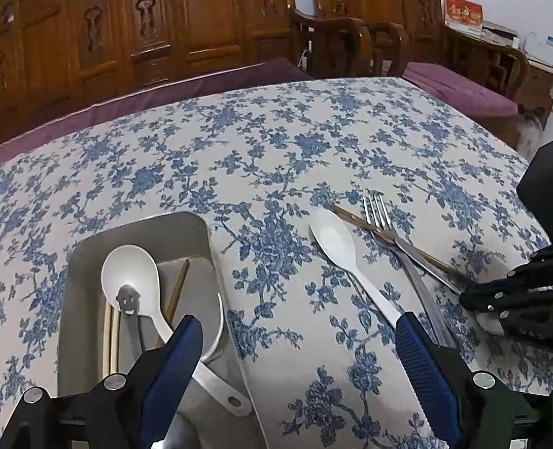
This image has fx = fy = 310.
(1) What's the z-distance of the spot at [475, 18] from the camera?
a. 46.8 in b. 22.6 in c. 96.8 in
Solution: a. 46.8 in
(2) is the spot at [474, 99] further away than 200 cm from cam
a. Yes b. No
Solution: b. No
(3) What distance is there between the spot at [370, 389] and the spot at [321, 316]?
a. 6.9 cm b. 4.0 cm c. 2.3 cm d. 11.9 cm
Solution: a. 6.9 cm
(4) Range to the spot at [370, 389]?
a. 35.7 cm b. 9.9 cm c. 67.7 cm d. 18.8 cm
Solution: d. 18.8 cm
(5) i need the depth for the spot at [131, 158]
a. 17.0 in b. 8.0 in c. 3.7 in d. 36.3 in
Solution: a. 17.0 in
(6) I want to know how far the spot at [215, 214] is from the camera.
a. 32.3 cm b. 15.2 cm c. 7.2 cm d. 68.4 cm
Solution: a. 32.3 cm
